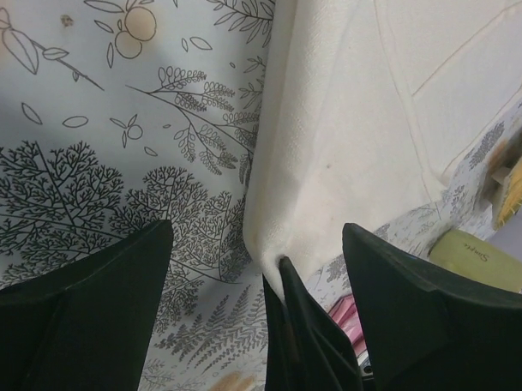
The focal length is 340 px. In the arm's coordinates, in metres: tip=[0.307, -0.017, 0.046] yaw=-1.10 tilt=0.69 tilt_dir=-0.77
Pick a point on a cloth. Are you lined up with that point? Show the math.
Cloth: pixel (392, 74)
Going straight down, the gripper lands at: (221, 196)
Offset right in the picture ≈ 0.118 m
Offset up in the picture ≈ 0.038 m
Picture right, in the arm's axes = (cos(yaw), sin(yaw)) = (cos(-1.10), sin(-1.10)) = (0.454, -0.891)
Picture up, in the arm's axes = (-sin(yaw), cos(yaw)) = (0.891, 0.454)
Move = offset right × picture right + offset up × picture up = 0.118 × (0.454, -0.891) + 0.038 × (0.891, 0.454) = (0.087, -0.088) m
Goal = tip + move = (0.307, -0.017) + (0.087, -0.088) = (0.394, -0.105) m
Distance to move = √(0.087² + (-0.088)²) = 0.124 m
Lined up (within 0.02 m)? 0.124 ≥ 0.02, so no
